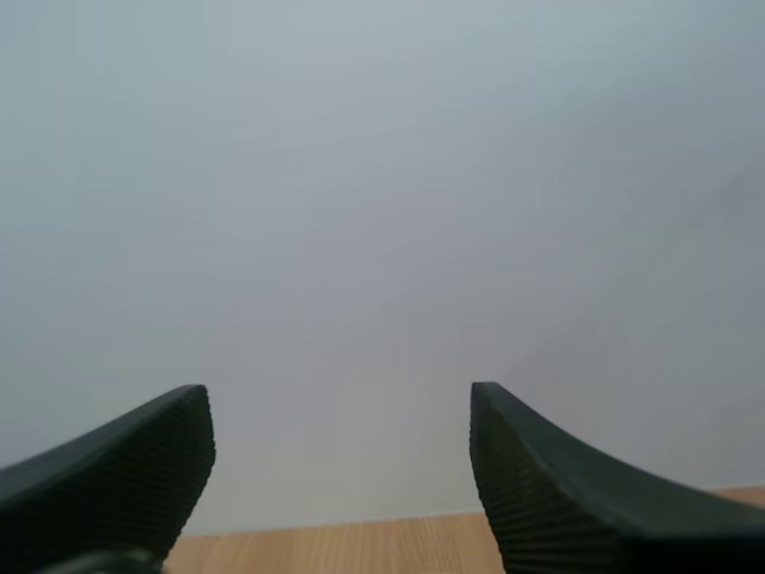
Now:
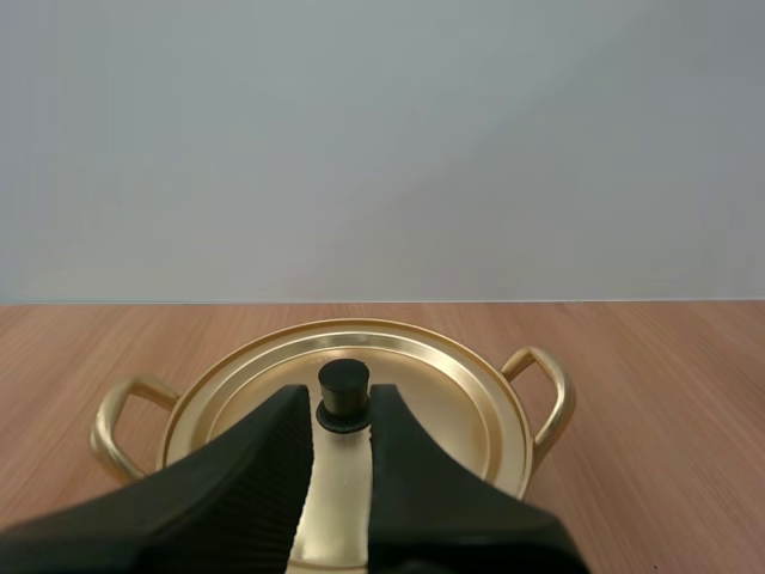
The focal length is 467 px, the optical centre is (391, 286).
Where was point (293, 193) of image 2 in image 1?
[360, 426]
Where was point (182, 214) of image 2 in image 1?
[265, 452]
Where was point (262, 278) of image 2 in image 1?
[336, 501]
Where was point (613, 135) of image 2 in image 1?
[646, 348]
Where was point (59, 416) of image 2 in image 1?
out of view
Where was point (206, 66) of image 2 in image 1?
[284, 336]
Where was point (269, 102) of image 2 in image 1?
[336, 357]
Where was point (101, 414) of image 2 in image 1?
out of view
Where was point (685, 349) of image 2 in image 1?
out of view
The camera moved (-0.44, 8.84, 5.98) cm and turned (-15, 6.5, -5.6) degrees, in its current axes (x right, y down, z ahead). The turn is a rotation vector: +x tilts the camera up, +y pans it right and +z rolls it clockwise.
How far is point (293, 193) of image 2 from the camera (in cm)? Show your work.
In image 1: (360, 426)
Lens distortion: small
Corrected for the turn = (360, 426) rotated by (15, -6.5, 5.6) degrees = (301, 295)
Shift in y = 295 − 193 = 102 px
Pixels from centre = 295 − 286 = 9 px
Depth = (focal length × move down − pixels from centre × move ahead) ÷ shift = (467 × 8.84 − 9 × 5.98) ÷ 102 = (4128.28 − 53.82) ÷ 102 = 4074.46 ÷ 102 = 39.9 cm
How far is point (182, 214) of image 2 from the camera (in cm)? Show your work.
In image 1: (265, 452)
Lens distortion: small
Corrected for the turn = (265, 452) rotated by (15, -6.5, 5.6) degrees = (205, 312)
Shift in y = 312 − 214 = 98 px
Pixels from centre = 312 − 286 = 26 px
Depth = (focal length × move down − pixels from centre × move ahead) ÷ shift = (467 × 8.84 − 26 × 5.98) ÷ 98 = (4128.28 − 155.48) ÷ 98 = 3972.8 ÷ 98 = 40.5 cm
